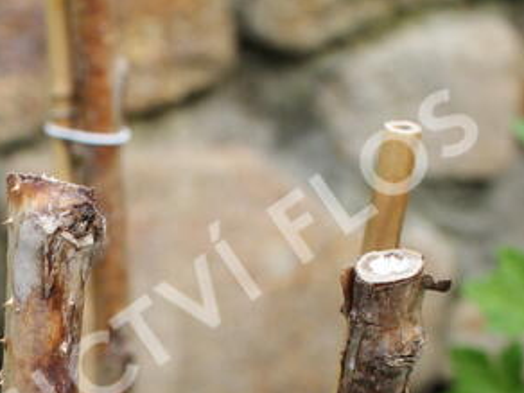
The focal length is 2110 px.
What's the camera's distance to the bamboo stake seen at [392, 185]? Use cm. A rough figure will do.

51 cm.

